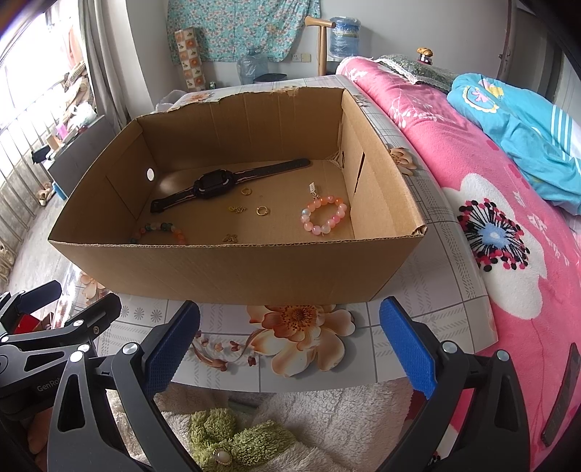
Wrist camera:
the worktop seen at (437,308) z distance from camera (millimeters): 173
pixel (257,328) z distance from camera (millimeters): 191
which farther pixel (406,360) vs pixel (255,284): pixel (255,284)
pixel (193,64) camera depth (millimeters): 1360
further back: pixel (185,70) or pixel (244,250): pixel (185,70)
